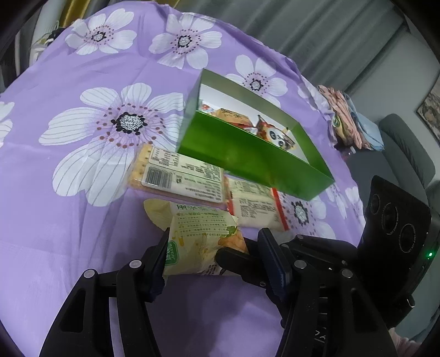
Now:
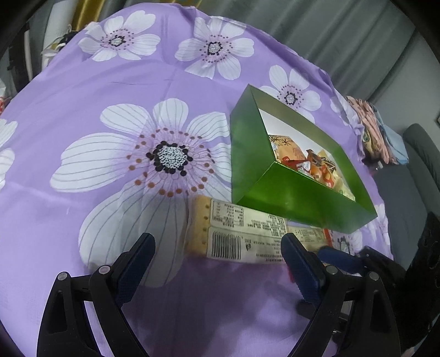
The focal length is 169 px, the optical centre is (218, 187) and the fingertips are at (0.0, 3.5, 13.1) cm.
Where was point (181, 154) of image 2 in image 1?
[138, 121]
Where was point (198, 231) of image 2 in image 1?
[138, 166]
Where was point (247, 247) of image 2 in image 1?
[177, 181]
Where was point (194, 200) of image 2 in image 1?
[141, 149]
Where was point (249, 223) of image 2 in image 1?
[183, 165]
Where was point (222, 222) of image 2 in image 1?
[158, 161]
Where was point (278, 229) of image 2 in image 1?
[212, 174]
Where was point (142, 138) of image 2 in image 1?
[110, 110]
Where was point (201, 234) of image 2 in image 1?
[140, 167]
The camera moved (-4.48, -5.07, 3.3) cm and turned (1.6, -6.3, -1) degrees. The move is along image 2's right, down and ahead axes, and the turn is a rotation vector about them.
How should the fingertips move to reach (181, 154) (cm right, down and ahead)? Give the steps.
In image 1: (138, 121)
Lens distortion: too large to triangulate
Estimated depth ≈ 18.4 cm
Right of the camera = (x − centre x) × depth ÷ focal length = (181 − 218) × 18.4 ÷ 169 = -4.0 cm
Down from the camera = (y − centre y) × depth ÷ focal length = (154 − 187) × 18.4 ÷ 169 = -3.6 cm
From the fingertips = (right, down, depth) − fingertips = (-4.0, -3.6, 18.4) − (0.0, 3.5, 13.1) = (-4.0, -7.1, 5.3) cm
Between the fingers? no
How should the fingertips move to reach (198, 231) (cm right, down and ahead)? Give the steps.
In image 1: (138, 166)
Lens distortion: small
Corrected for the turn = (138, 166) rotated by (-1.6, 6.3, 1) degrees = (160, 170)
Shift in y = 170 − 231 = -61 px
Pixels from centre = 170 − 187 = -17 px
Depth = (focal length × move down − pixels from centre × move ahead) ÷ shift = (169 × (-5.07) − (-17) × 3.3) ÷ (-61) = (-856.83 − (-56.1)) ÷ (-61) = -800.73 ÷ (-61) = 13.1 cm
Right of the camera = (x − centre x) × depth ÷ focal length = (198 − 218) × 13.1 ÷ 169 = -1.6 cm
Down from the camera = (y − centre y) × depth ÷ focal length = (231 − 187) × 13.1 ÷ 169 = 3.4 cm
From the fingertips = (right, down, depth) − fingertips = (-1.6, 3.4, 13.1) − (0.0, 3.5, 13.1) = (-1.6, -0.1, 0.0) cm
Between the fingers? yes
